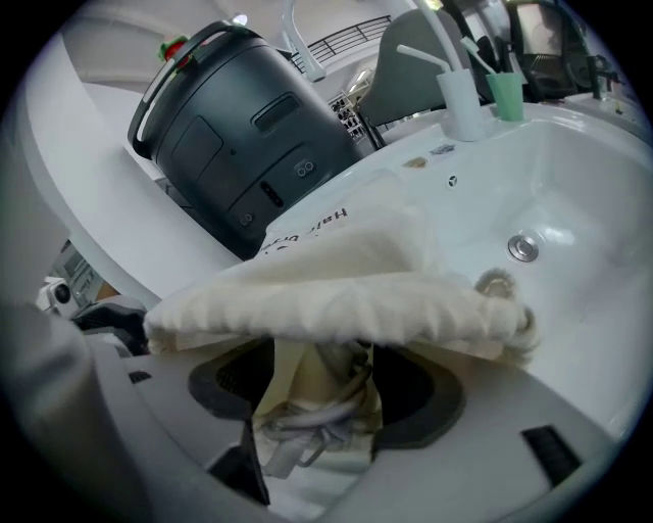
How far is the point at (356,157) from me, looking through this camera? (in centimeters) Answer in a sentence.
The range from the camera to the point at (356,157) is 40.1 cm.
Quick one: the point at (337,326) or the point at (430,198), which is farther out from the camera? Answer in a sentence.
Of the point at (430,198) and the point at (337,326), the camera is farther from the point at (430,198).
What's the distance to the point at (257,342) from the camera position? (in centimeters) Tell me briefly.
The depth at the point at (257,342) is 6.9 cm.
